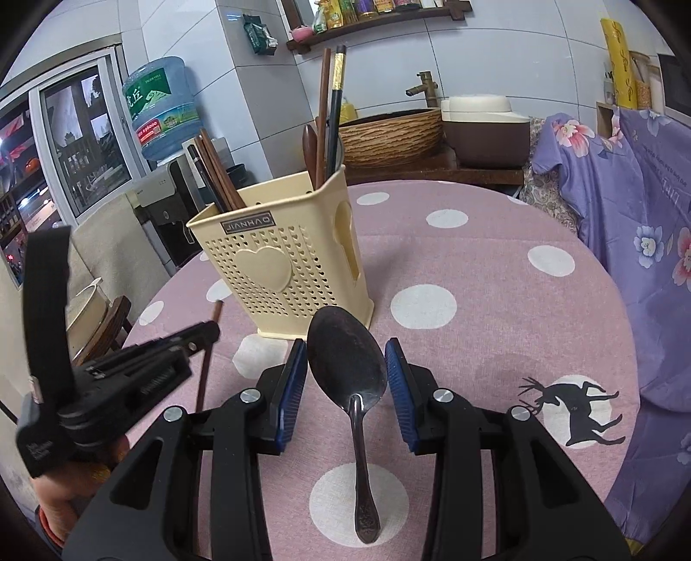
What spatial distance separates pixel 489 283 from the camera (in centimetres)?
27.1

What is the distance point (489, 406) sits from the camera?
16.8 cm

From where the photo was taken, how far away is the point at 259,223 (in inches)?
7.39

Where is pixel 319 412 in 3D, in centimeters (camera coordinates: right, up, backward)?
(-2.3, -11.5, -20.6)

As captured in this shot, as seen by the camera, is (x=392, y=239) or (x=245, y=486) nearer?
(x=245, y=486)

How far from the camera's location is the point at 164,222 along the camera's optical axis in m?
0.828

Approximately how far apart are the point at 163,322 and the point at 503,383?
0.494 m

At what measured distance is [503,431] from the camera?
6.1 cm

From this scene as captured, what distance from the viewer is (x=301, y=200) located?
6.53 inches

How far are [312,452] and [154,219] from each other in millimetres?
1062

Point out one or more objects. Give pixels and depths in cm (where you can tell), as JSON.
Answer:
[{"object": "wicker basin", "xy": [389, 138], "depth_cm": 64.0}, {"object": "purple flowered cloth", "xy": [626, 225]}, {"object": "chopstick", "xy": [207, 354]}, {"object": "metal spoon", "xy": [352, 380], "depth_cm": 11.6}, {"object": "brown pot", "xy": [488, 134], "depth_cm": 47.7}]

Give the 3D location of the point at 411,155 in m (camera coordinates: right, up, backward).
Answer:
(0.187, 0.351, -0.687)

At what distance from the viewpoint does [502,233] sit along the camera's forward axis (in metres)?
0.335

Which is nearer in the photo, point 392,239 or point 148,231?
point 392,239

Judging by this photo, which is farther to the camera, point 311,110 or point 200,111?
point 311,110

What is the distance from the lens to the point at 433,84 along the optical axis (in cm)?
74.1

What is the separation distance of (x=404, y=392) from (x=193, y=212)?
0.896 meters

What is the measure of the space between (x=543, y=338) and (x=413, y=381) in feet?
0.637
